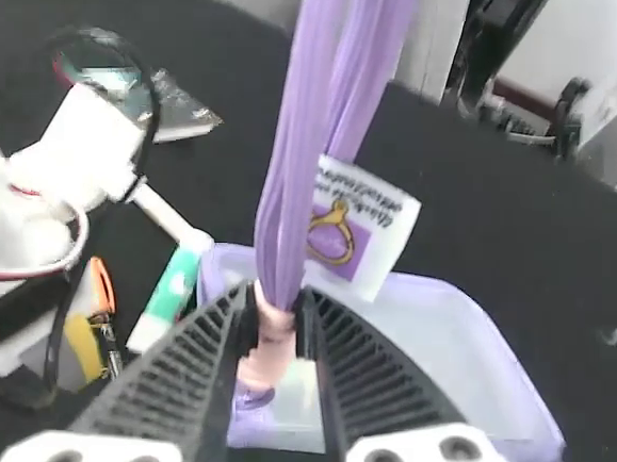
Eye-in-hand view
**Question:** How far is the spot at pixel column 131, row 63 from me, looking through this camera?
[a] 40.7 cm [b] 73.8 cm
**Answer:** a

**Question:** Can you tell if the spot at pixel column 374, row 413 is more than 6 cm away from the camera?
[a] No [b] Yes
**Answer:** b

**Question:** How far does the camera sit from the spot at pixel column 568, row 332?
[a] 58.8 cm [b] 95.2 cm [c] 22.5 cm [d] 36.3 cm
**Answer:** d

